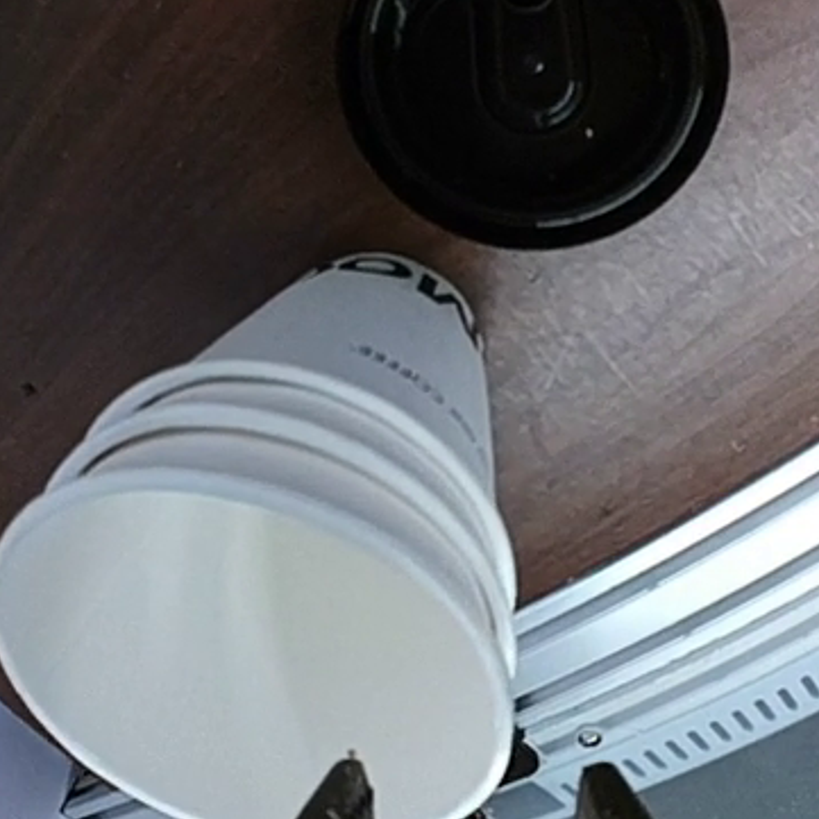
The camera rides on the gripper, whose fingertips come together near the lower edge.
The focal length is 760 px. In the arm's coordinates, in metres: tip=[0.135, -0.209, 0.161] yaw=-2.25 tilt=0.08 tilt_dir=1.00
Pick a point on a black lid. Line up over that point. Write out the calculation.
Black lid: pixel (532, 55)
Spot straight below the gripper: (516, 362)
Gap right in the picture ≈ 0.002 m
Gap up in the picture ≈ 0.092 m
Picture right, in the arm's axes = (cos(yaw), sin(yaw)) = (cos(-2.25), sin(-2.25)) = (-0.628, -0.778)
Picture up, in the arm's axes = (-sin(yaw), cos(yaw)) = (0.778, -0.628)
Move = gap right × picture right + gap up × picture up = 0.002 × (-0.628, -0.778) + 0.092 × (0.778, -0.628) = (0.070, -0.059) m
Goal = tip + move = (0.135, -0.209) + (0.070, -0.059) = (0.205, -0.268) m
Length of the move = √(0.070² + (-0.059)²) = 0.092 m
Lined up before the move (within 0.02 m)? 0.092 ≥ 0.02, so no
